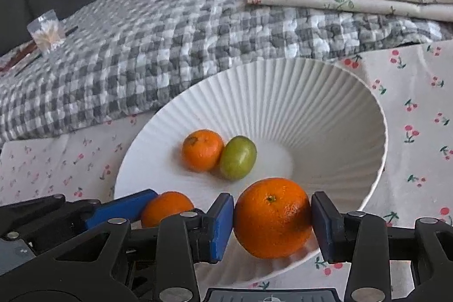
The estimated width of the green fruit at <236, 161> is 2.7 cm.
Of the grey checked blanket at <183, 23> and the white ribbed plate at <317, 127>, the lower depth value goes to the white ribbed plate.
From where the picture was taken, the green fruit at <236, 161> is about 25.1 cm away.
